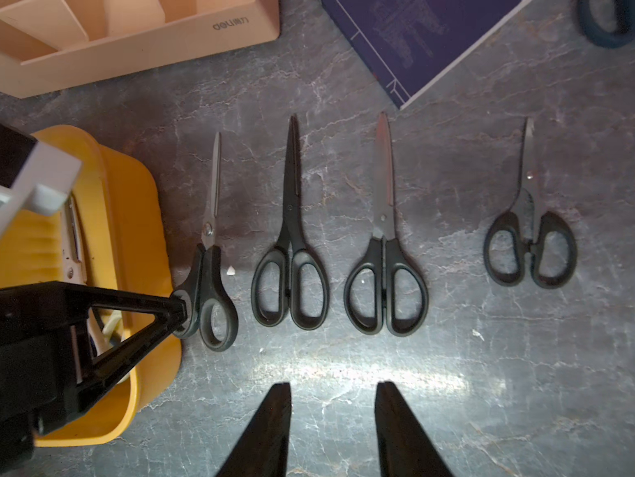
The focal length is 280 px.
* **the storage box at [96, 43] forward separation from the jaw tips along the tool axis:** 22.4 cm
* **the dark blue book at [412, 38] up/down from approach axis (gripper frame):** up by 12.5 cm
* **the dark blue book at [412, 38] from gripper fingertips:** 24.3 cm
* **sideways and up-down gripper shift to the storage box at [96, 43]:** left by 20.5 cm / up by 12.6 cm
